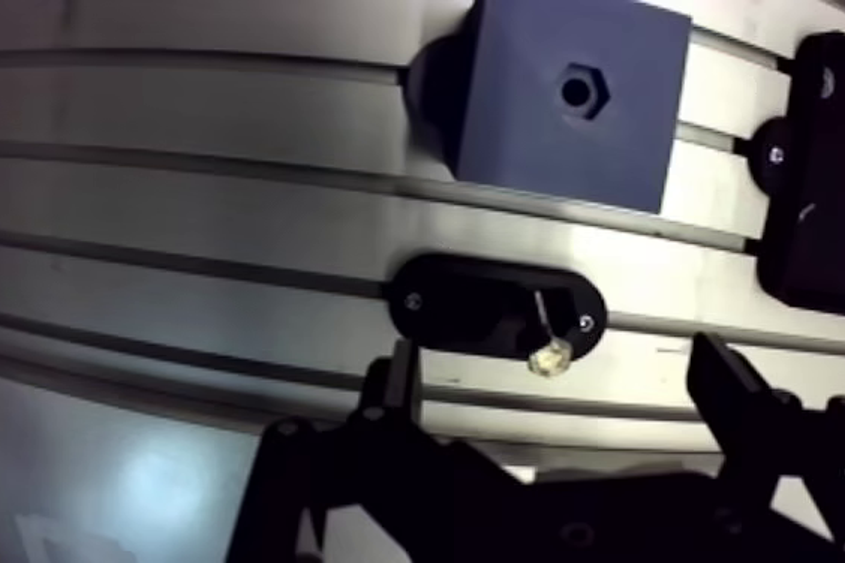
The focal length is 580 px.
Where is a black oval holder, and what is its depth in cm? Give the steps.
Position in the image: (462, 300)
Opposite edges: (386, 283), (602, 333)
Size in the image = √((602 - 386)² + (333 - 283)²) = 222 px
True size ≈ 10.5 cm
Distance from the camera = focal length · true size / size in the image = 580 · 10.5 / 222 = 27.4 cm
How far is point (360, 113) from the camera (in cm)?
24.7
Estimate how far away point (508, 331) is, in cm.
26.5
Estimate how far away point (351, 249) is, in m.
0.264
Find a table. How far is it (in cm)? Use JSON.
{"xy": [200, 210], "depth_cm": 25.4}
